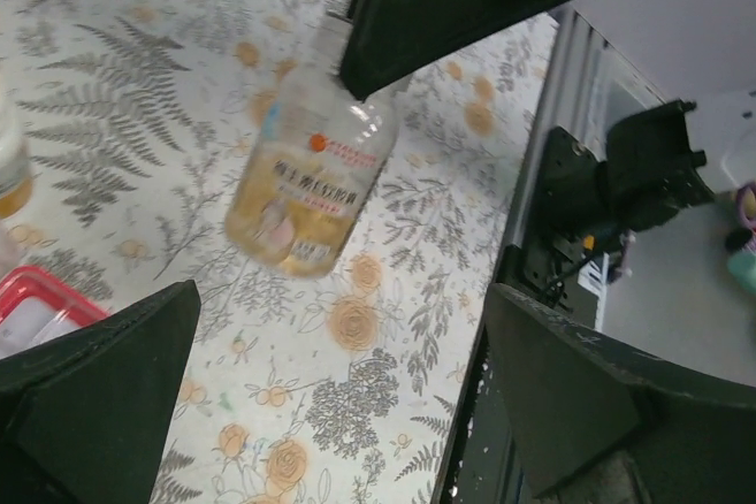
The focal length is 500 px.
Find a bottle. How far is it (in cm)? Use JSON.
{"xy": [328, 135], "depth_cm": 16.9}
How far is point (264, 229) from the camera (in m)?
0.186
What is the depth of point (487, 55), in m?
0.540
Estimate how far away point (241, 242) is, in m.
0.191
